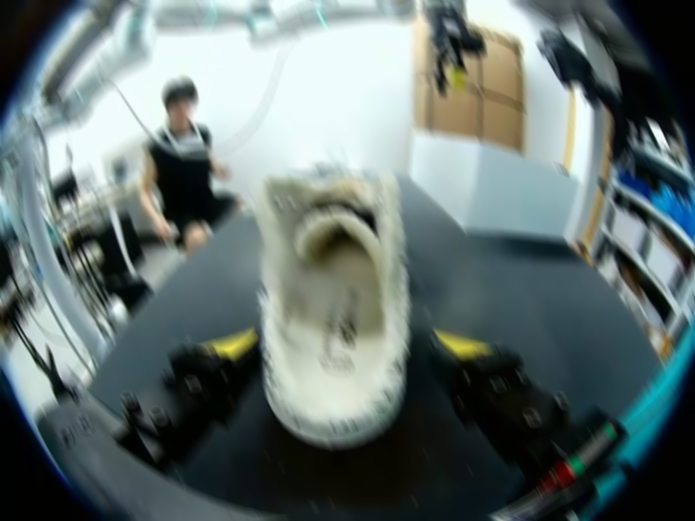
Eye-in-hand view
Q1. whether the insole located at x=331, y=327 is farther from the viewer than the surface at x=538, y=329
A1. Nope

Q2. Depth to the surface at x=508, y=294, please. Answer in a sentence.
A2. The distance from the camera to the surface at x=508, y=294 comes out to 0.195 m.

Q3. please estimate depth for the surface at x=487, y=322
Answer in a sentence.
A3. As far as I can tell, the surface at x=487, y=322 is 0.164 m from the camera.

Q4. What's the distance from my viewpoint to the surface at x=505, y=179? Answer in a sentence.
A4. The distance from the camera to the surface at x=505, y=179 is 0.278 m.

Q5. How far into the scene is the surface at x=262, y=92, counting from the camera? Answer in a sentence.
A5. Looking through the camera, the surface at x=262, y=92 is about 1.143 m away.

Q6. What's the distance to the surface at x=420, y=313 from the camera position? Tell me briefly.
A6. The surface at x=420, y=313 is at a depth of 0.179 m.

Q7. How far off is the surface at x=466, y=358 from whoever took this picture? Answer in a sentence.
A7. The photo places the surface at x=466, y=358 at a depth of 0.071 m.

